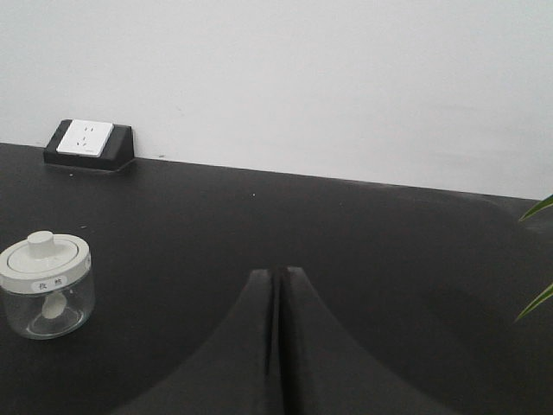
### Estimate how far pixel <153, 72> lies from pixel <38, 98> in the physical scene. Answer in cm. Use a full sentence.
The actual distance between pixel <38, 98> and pixel <153, 72> is close to 26.3cm.

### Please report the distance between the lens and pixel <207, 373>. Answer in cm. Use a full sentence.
Pixel <207, 373> sits 7.2cm from the camera.

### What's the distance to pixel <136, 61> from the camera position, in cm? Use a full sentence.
In this image, the depth of pixel <136, 61> is roughly 82.8cm.

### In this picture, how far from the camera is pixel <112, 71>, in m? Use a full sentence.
The camera is separated from pixel <112, 71> by 0.841m.

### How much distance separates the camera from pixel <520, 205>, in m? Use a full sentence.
Pixel <520, 205> appears at a camera distance of 0.828m.

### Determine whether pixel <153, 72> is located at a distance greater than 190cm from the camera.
Nope.

